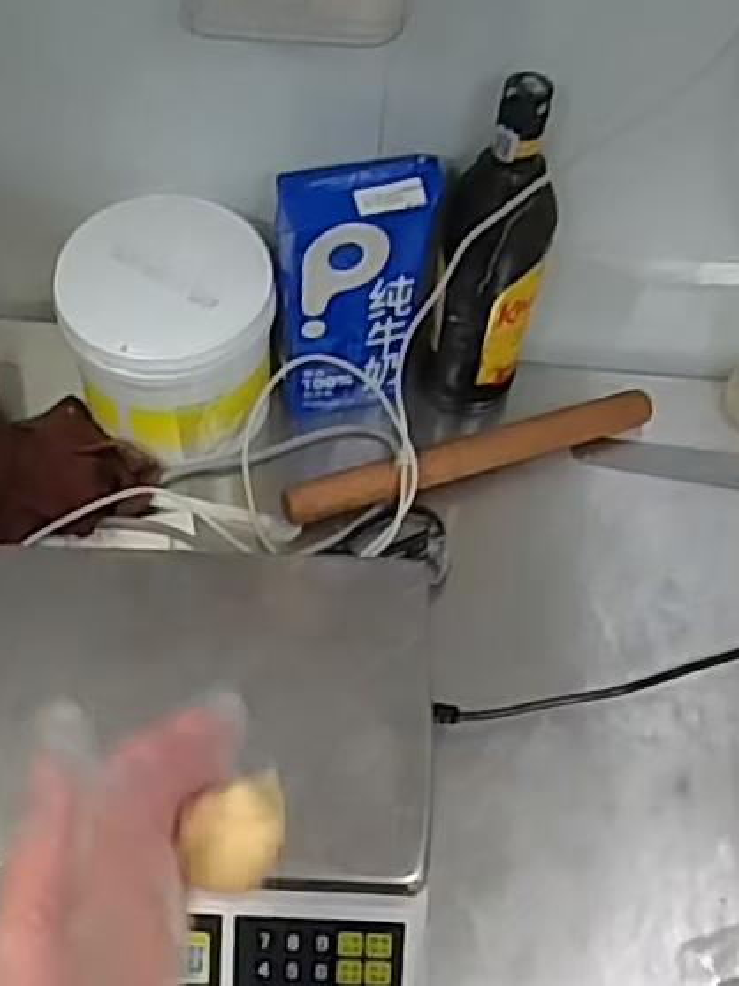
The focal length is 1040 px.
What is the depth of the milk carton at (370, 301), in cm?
77.9
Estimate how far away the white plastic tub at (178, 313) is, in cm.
78.9
